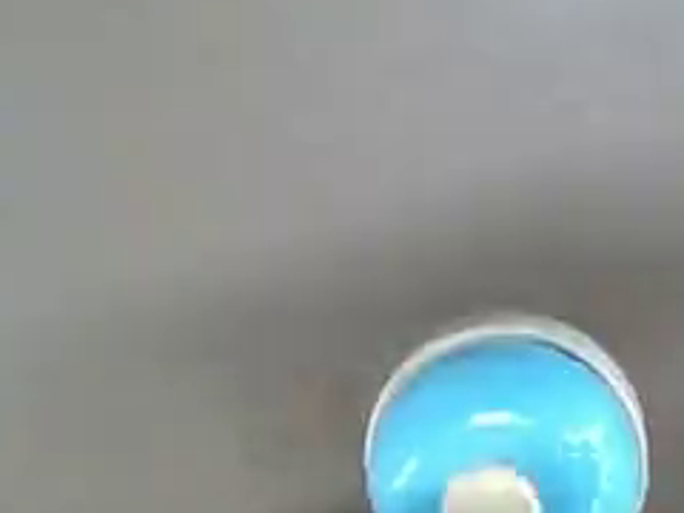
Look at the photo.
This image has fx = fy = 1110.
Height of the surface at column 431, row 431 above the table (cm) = 2.8
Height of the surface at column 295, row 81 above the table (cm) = 0.0
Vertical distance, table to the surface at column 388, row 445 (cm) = 2.5
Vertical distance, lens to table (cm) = 24.2
